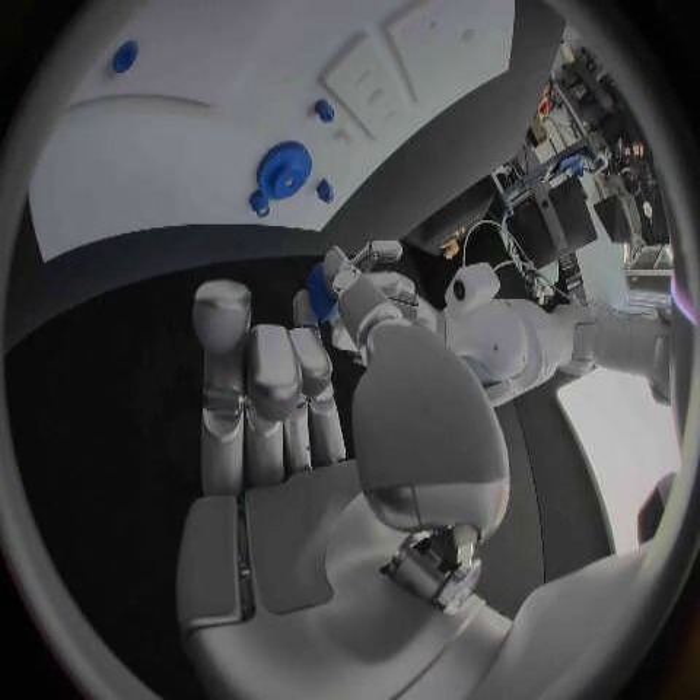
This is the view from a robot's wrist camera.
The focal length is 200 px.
The distance from the camera to the surface at (222, 193) is 0.154 m.
The real-world distance between the surface at (414, 133) and the surface at (222, 193) is approximately 0.268 m.
Seen from the camera, the surface at (414, 133) lies at a depth of 0.213 m.
Relative to the camera, the surface at (306, 137) sits at a depth of 0.155 m.
